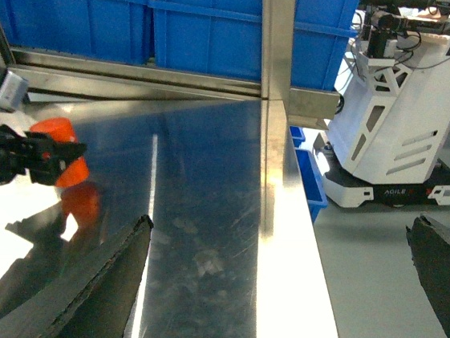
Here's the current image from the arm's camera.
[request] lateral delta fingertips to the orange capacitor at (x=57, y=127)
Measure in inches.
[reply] 10.1 in left
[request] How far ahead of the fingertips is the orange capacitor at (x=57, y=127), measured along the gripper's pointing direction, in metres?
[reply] 0.290 m
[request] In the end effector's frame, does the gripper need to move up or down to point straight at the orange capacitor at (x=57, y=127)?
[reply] down
